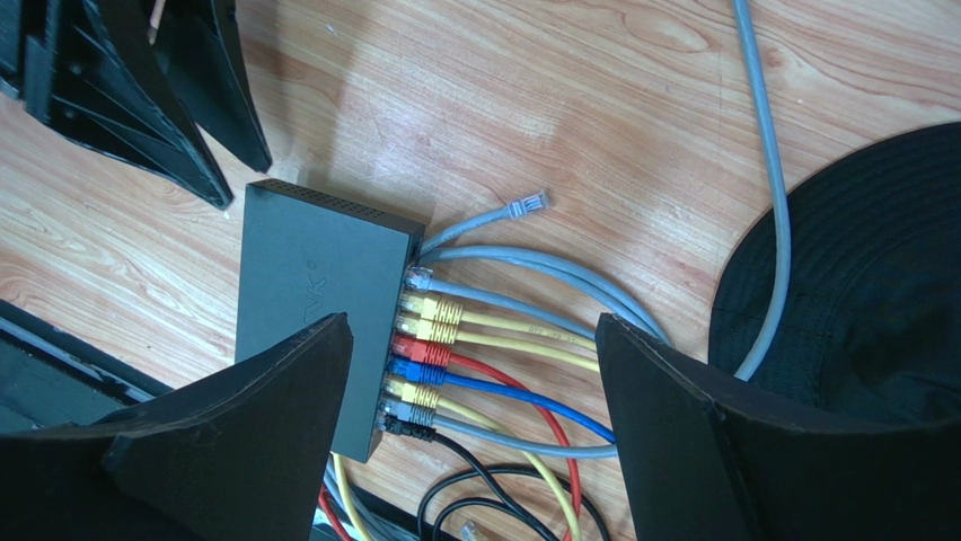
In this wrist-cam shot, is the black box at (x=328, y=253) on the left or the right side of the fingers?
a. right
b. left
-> b. left
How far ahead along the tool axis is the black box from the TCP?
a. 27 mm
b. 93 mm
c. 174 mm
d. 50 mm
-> b. 93 mm
